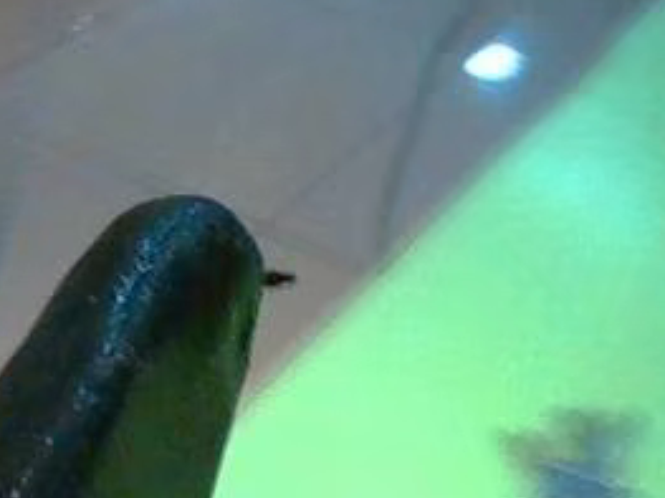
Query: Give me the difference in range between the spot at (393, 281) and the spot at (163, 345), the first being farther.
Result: 27.6 cm
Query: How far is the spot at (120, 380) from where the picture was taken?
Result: 7.3 cm
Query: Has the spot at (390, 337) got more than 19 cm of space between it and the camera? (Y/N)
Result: Y
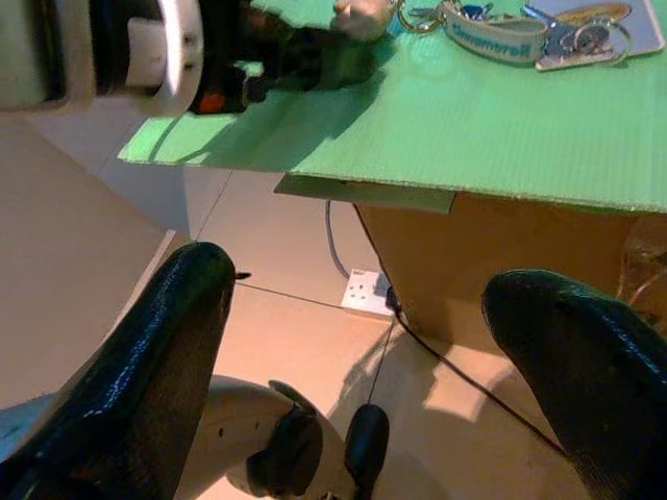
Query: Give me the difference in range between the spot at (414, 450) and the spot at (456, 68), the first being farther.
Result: 44.1 cm
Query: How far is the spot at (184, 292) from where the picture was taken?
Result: 7.5 cm
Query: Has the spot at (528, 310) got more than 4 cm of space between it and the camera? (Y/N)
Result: Y
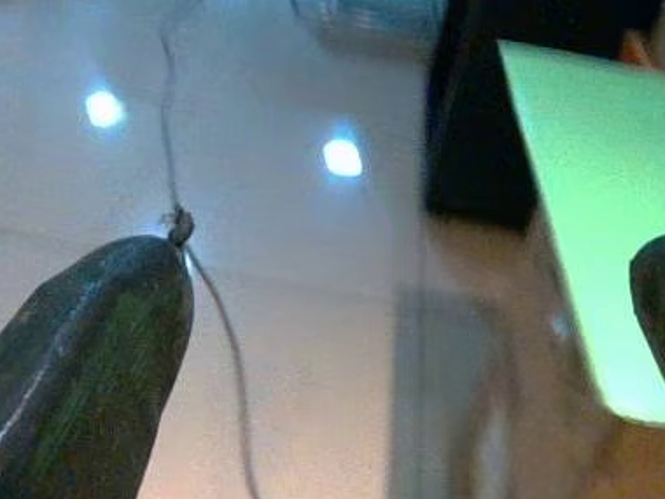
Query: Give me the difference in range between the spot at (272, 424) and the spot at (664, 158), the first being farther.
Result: 40.7 cm
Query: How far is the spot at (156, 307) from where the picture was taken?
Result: 8.8 cm
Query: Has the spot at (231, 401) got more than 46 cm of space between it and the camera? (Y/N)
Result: Y
